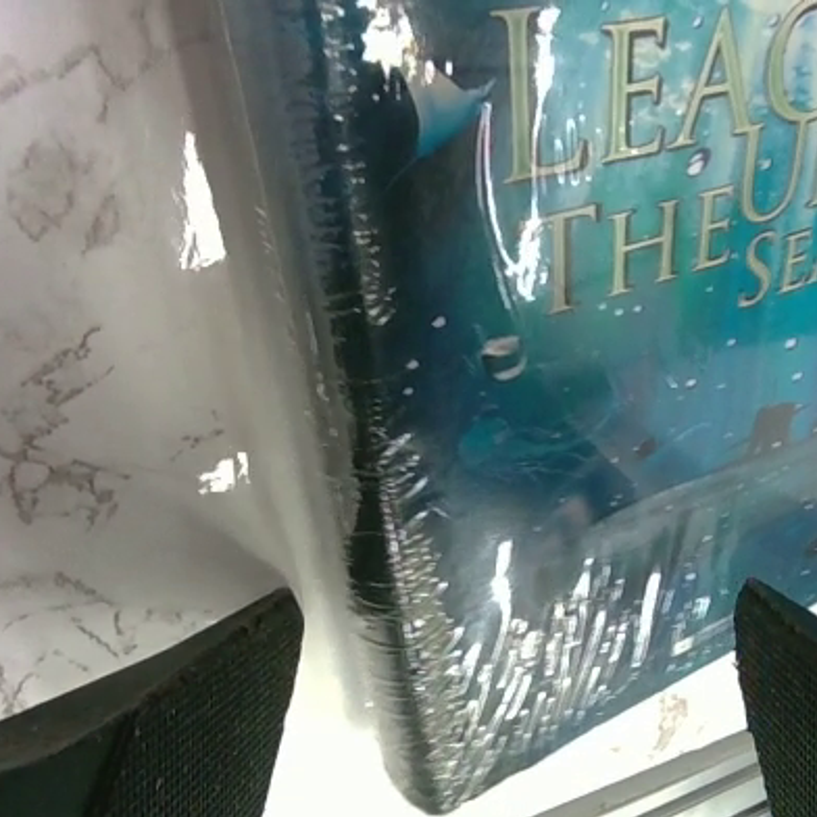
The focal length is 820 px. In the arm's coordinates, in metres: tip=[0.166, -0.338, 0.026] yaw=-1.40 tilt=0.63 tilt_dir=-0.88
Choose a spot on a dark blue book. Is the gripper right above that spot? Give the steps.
Dark blue book: at (659, 307)
Where the gripper would land: (507, 604)
Error right in the picture ≈ 0.022 m
Error up in the picture ≈ 0.054 m
Picture right, in the arm's axes = (cos(yaw), sin(yaw)) = (cos(-1.40), sin(-1.40)) = (0.170, -0.985)
Picture up, in the arm's axes = (-sin(yaw), cos(yaw)) = (0.985, 0.170)
Move = error right · picture right + error up · picture up = 0.022 · (0.170, -0.985) + 0.054 · (0.985, 0.170) = (0.057, -0.012) m
New position = tip + move = (0.166, -0.338) + (0.057, -0.012) = (0.223, -0.350) m
Length of the move = √(0.057² + (-0.012)²) = 0.058 m
Lined up (within 0.02 m)? 0.058 ≥ 0.02, so no
